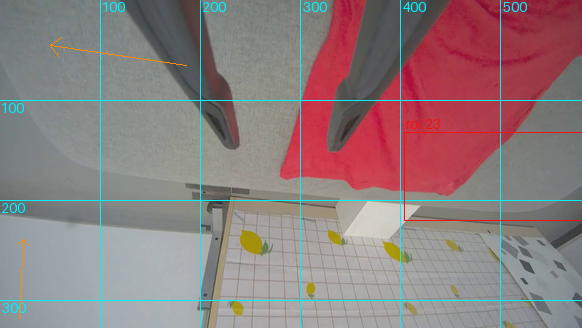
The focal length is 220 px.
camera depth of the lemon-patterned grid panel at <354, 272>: 81.4 cm
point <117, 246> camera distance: 85.5 cm
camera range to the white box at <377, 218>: 86.9 cm
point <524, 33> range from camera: 22.8 cm
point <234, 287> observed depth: 68.1 cm
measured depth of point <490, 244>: 109.0 cm
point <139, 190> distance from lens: 87.1 cm
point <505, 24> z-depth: 22.1 cm
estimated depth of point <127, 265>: 81.5 cm
